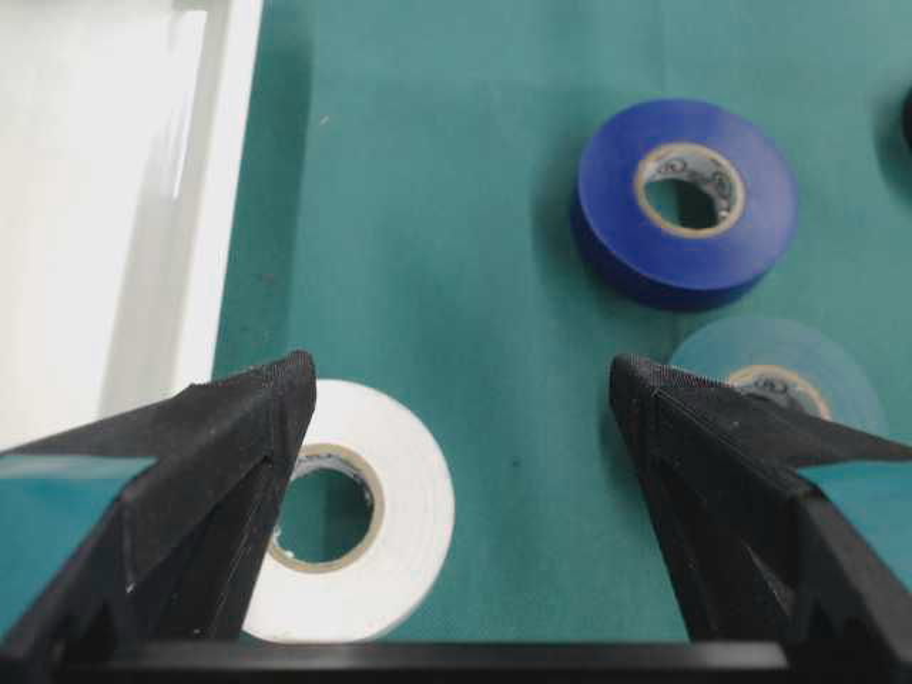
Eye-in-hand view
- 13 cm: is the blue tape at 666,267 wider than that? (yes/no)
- no
